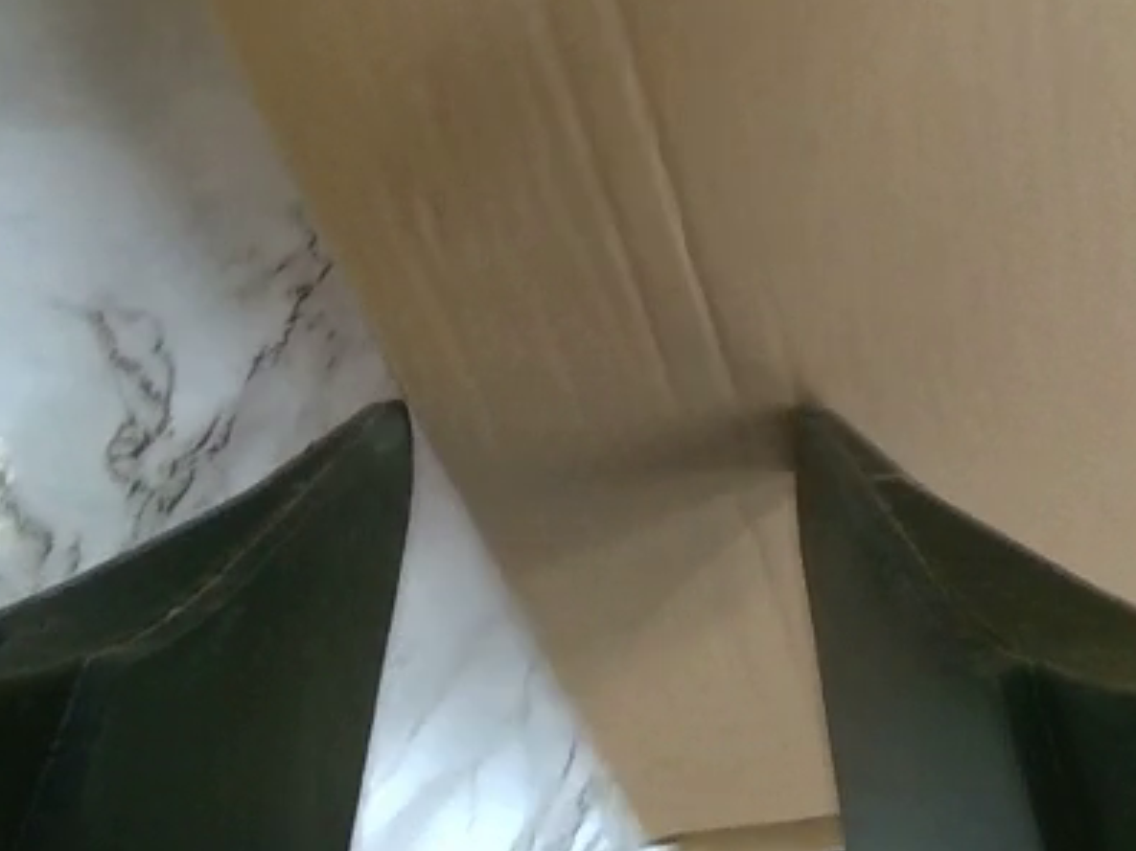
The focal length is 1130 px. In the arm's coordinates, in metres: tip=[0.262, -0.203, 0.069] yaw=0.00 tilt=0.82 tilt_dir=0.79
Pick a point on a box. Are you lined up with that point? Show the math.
Box: pixel (973, 12)
Going straight down, the gripper lands at: (598, 420)
Offset right in the picture ≈ 0.016 m
Offset up in the picture ≈ 0.055 m
Picture right, in the arm's axes = (cos(yaw), sin(yaw)) = (cos(0.00), sin(0.00)) = (1.000, 0.000)
Picture up, in the arm's axes = (-sin(yaw), cos(yaw)) = (0.000, 1.000)
Move = offset right × picture right + offset up × picture up = 0.016 × (1.000, 0.000) + 0.055 × (0.000, 1.000) = (0.016, 0.055) m
New position = tip + move = (0.262, -0.203) + (0.016, 0.055) = (0.278, -0.148) m
Distance to move = √(0.016² + 0.055²) = 0.057 m
Lined up (within 0.02 m)? 0.057 ≥ 0.02, so no
